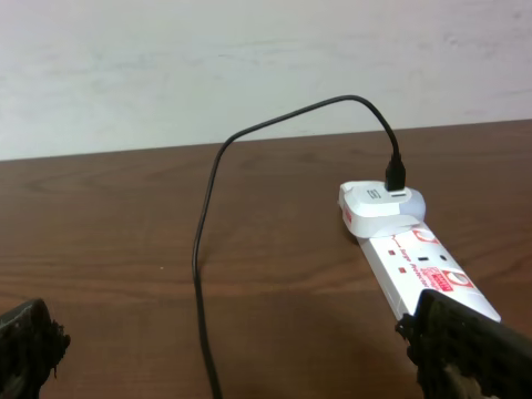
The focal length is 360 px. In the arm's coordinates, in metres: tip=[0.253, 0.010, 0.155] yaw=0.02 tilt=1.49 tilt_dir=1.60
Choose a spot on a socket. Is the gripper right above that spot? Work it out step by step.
Socket: at (421, 264)
Going straight down, the gripper lands: below the image
Offset right in the image ≈ 0.150 m
Offset up in the image ≈ 0.170 m
Image right, in the arm's axes = (cos(yaw), sin(yaw)) = (cos(0.02), sin(0.02)) = (1.000, 0.020)
Image up, in the arm's axes = (-sin(yaw), cos(yaw)) = (-0.020, 1.000)
Move = offset right · image right + offset up · image up = 0.150 · (1.000, 0.020) + 0.170 · (-0.020, 1.000) = (0.147, 0.173) m
New position = tip + move = (0.253, 0.010) + (0.147, 0.173) = (0.400, 0.183) m
Length of the move = √(0.147² + 0.173²) = 0.227 m
Lined up (within 0.02 m)? 0.227 ≥ 0.02, so no
